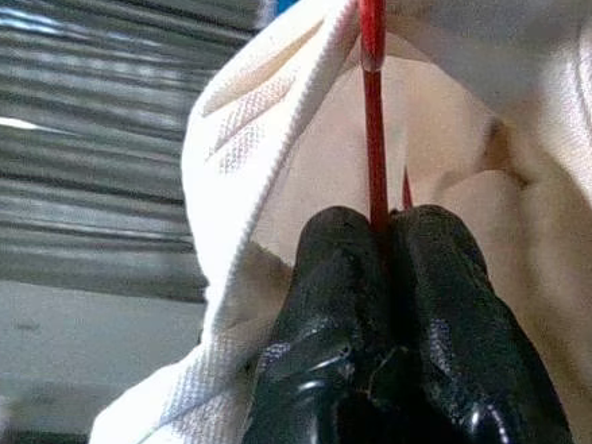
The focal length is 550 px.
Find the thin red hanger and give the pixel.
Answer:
(371, 38)

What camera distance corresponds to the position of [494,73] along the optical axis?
101mm

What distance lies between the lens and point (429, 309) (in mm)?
67

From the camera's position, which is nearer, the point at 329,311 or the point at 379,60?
the point at 329,311

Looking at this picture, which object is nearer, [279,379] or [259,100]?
[279,379]

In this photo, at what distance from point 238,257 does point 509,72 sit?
0.062 metres

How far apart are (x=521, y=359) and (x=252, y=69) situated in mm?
76

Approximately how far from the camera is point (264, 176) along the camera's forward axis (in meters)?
0.093

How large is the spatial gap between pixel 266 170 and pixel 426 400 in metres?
0.048

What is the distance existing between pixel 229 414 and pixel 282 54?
0.216 feet

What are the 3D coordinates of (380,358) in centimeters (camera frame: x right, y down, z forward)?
(0.9, 1.5, 6.0)

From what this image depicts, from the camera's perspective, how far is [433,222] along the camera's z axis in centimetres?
8.6

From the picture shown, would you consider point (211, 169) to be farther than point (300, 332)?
Yes

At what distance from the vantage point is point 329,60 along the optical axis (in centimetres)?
8.7

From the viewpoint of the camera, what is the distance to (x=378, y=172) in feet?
0.312

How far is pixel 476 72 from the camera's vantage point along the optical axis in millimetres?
101

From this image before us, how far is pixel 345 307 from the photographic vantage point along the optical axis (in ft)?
0.211

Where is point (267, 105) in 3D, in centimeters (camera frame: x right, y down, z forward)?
(-0.5, -2.2, 10.3)
